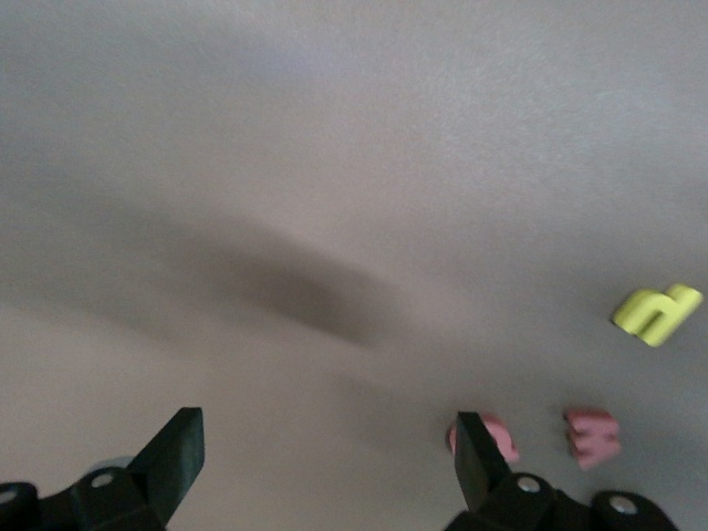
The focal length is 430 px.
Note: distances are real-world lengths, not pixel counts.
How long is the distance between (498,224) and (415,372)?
0.09 meters

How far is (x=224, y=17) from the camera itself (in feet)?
0.55

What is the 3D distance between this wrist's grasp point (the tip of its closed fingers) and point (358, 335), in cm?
6.2

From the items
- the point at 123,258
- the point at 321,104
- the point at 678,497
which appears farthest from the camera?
the point at 678,497

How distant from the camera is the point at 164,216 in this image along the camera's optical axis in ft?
0.64

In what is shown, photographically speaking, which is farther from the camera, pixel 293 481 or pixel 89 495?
pixel 293 481

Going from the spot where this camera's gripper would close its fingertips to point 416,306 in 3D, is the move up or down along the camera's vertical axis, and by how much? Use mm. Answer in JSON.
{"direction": "up", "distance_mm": 44}

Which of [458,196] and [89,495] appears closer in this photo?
[89,495]

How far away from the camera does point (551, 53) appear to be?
0.569ft

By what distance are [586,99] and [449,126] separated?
0.06 metres

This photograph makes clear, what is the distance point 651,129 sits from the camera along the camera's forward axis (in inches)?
7.27

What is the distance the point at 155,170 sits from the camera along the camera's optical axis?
187mm

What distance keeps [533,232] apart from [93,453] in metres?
0.27

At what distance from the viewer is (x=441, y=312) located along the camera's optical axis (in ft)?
0.70

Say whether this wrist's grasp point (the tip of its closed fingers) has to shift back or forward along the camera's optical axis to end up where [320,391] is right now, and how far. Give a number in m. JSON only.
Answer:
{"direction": "forward", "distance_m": 0.065}

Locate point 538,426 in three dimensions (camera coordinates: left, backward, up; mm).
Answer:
(-102, -241, -89)

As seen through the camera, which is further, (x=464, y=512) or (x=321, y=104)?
(x=321, y=104)

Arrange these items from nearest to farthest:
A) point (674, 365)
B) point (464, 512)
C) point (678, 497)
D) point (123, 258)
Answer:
point (464, 512) → point (123, 258) → point (674, 365) → point (678, 497)

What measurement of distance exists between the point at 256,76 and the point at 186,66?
0.03m

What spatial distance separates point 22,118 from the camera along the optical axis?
17.9cm

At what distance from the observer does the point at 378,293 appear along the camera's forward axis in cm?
21.0

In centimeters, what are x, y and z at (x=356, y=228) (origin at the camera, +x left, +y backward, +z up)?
(0.0, -19.8, 1.9)

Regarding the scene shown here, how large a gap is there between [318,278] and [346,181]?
4.8 centimetres

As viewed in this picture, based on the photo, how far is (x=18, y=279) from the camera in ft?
0.67

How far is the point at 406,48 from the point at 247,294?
0.13 m

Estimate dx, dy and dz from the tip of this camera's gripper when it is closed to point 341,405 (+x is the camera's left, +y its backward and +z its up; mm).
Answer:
(-2, -69, -11)

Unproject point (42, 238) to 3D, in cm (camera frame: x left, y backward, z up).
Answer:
(14.6, -19.7, 1.5)
